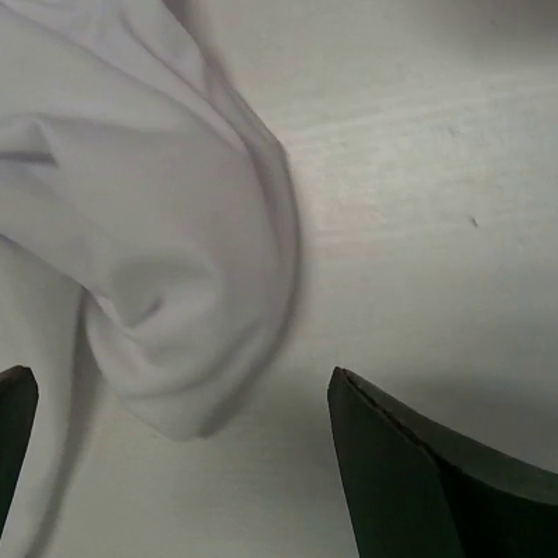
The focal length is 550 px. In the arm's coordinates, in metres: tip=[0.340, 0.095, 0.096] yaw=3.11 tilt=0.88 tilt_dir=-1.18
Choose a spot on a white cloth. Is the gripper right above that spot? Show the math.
White cloth: pixel (84, 174)
Going straight down, the gripper lands at: (275, 346)
Offset right in the picture ≈ -0.055 m
Offset up in the picture ≈ 0.063 m
Picture right, in the arm's axes = (cos(yaw), sin(yaw)) = (cos(3.11), sin(3.11)) = (-1.000, 0.032)
Picture up, in the arm's axes = (-sin(yaw), cos(yaw)) = (-0.032, -1.000)
Move = offset right * picture right + offset up * picture up = -0.055 * (-1.000, 0.032) + 0.063 * (-0.032, -1.000) = (0.053, -0.065) m
New position = tip + move = (0.340, 0.095) + (0.053, -0.065) = (0.393, 0.030) m
Length of the move = sqrt(0.053^2 + (-0.065)^2) = 0.084 m
Lined up (within 0.02 m)? 0.084 >= 0.02, so no
